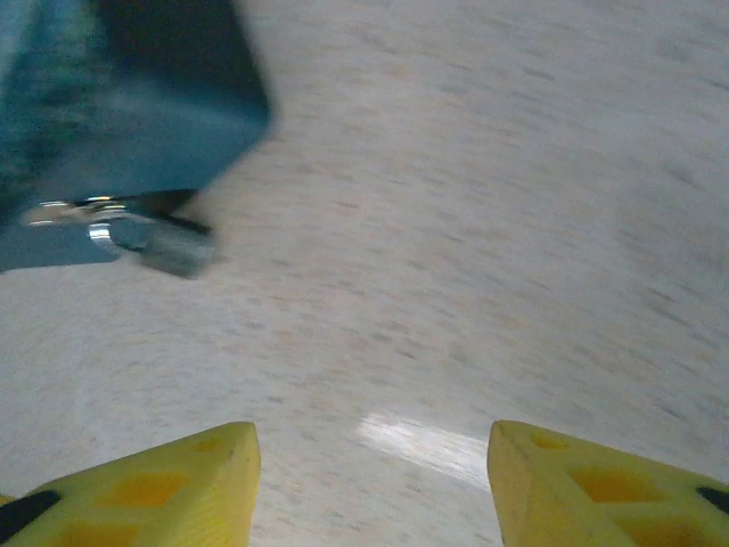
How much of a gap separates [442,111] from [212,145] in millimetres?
97

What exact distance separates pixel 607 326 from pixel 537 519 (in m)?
0.08

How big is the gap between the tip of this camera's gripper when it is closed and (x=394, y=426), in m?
0.09

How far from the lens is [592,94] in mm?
129

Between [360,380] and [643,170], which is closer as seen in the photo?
[643,170]

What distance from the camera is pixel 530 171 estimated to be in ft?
0.46

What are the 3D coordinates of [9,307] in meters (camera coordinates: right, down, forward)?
(-0.307, 0.025, 0.380)

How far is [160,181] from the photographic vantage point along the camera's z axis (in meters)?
0.20

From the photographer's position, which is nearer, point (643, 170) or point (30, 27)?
point (643, 170)

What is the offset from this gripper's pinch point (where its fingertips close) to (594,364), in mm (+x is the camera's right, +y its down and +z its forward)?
(69, -8, 44)

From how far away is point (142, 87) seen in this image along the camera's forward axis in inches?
5.51

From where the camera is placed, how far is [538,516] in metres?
0.07

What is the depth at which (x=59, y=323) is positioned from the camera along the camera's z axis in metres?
0.33

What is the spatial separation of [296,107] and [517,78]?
0.09 m

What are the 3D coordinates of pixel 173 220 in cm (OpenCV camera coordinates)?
(-9.1, -2.7, 21.0)

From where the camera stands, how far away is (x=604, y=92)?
0.13 metres

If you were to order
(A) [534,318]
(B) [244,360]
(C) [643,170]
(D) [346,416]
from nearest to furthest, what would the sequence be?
(C) [643,170]
(A) [534,318]
(D) [346,416]
(B) [244,360]

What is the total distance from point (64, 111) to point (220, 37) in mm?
66

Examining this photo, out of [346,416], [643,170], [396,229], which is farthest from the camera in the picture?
[346,416]

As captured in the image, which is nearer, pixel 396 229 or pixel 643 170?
pixel 643 170

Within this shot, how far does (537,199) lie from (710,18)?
6.0cm

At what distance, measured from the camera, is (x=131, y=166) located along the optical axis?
0.18 meters

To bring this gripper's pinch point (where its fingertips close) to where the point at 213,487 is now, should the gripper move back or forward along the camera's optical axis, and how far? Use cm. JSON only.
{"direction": "back", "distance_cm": 2.4}

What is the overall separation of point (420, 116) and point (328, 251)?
0.213ft

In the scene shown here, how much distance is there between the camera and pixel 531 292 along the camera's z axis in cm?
14.5

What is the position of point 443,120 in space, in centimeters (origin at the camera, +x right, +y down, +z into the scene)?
(2.7, -5.5, 15.5)

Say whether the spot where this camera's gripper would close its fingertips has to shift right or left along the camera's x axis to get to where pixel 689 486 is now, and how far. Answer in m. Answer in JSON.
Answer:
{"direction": "right", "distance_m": 0.045}
